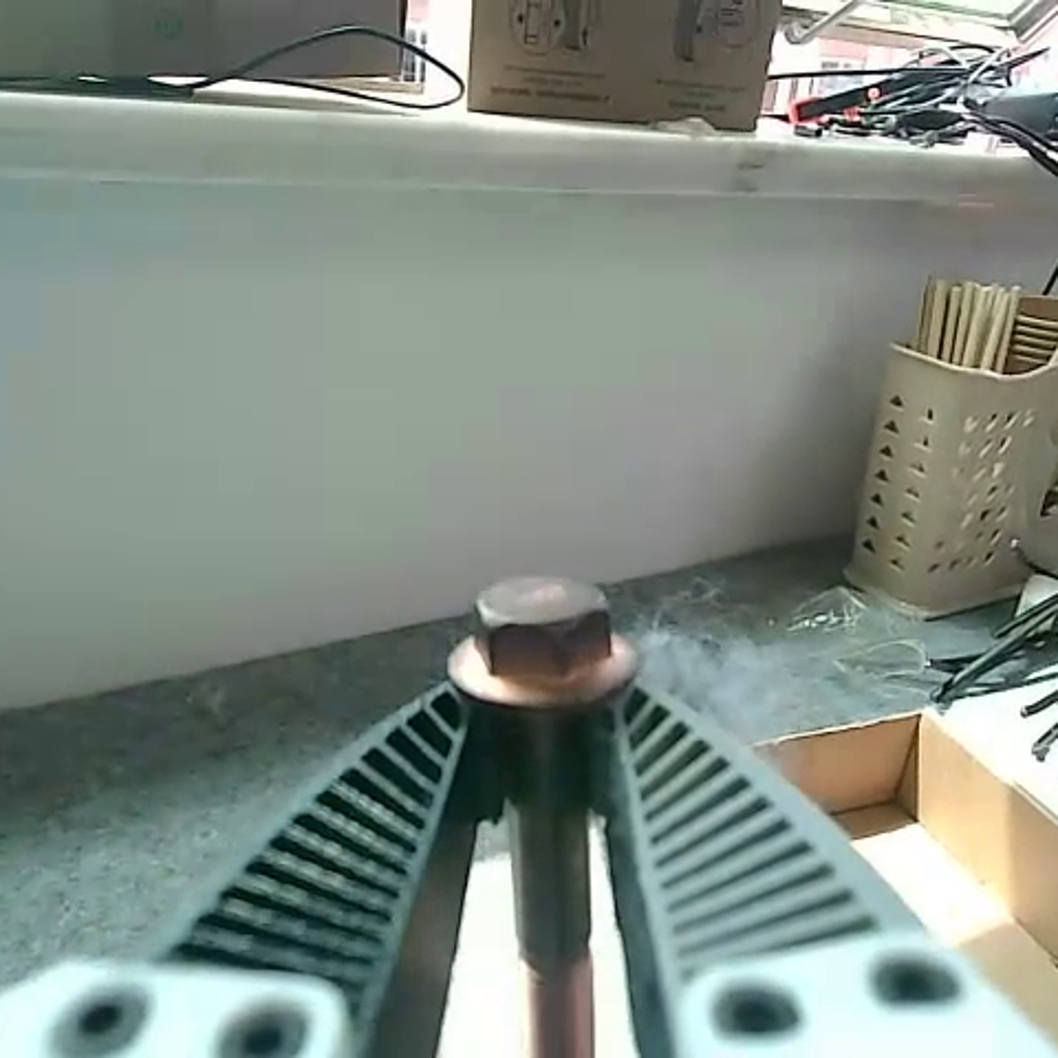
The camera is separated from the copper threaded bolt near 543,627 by 11 centimeters.
